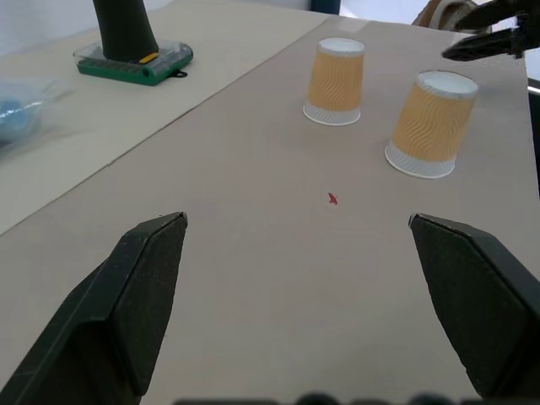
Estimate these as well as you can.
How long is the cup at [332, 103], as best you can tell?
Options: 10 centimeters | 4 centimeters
10 centimeters
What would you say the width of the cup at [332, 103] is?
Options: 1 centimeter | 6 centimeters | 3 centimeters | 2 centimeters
6 centimeters
